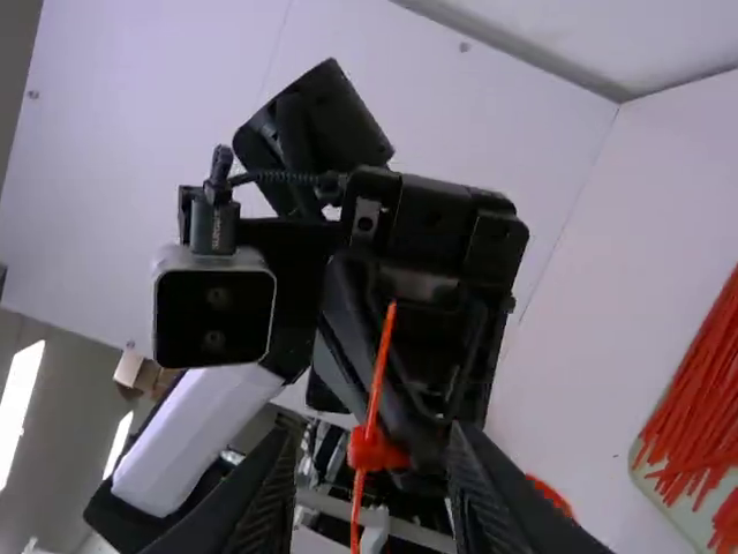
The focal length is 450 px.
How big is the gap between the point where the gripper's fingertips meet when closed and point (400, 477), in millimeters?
18

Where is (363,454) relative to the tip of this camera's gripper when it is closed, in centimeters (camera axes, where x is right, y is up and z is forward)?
(-0.2, -0.6, 1.2)

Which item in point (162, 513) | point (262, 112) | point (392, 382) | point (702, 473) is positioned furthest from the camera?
point (702, 473)

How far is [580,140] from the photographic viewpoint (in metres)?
0.82

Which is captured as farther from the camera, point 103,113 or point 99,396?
point 99,396

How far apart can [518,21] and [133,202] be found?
28.58 inches

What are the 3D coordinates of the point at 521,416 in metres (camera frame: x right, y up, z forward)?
(0.251, -0.222, 0.749)

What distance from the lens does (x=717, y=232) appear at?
0.50 metres

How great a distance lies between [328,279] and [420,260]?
0.04 meters

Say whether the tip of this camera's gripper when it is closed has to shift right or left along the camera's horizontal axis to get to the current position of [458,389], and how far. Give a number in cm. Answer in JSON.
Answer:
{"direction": "right", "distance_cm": 2.4}

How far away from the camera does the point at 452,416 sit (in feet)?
0.38

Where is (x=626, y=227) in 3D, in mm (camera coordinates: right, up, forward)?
(378, 80, 663)

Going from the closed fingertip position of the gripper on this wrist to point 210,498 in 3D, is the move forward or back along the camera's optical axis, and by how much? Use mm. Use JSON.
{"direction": "back", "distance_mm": 30}

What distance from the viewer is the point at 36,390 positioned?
10.782ft

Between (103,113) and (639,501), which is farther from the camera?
(103,113)

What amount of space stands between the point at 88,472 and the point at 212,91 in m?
3.78

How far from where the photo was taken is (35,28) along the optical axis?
0.75 meters

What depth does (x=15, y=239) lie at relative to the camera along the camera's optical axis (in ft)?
2.67

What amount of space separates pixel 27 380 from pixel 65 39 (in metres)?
3.23

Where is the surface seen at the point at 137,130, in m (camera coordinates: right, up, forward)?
(-0.405, 0.264, 0.782)

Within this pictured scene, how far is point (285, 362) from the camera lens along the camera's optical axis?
275 millimetres

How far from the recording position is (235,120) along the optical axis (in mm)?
785

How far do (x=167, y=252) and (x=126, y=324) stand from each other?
0.81 meters

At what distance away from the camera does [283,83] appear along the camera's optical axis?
77.6 cm

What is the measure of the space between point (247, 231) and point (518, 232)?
0.332 feet

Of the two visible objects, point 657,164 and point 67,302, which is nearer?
point 657,164

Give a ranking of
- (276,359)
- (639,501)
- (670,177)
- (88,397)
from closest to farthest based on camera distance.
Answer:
(276,359) → (639,501) → (670,177) → (88,397)
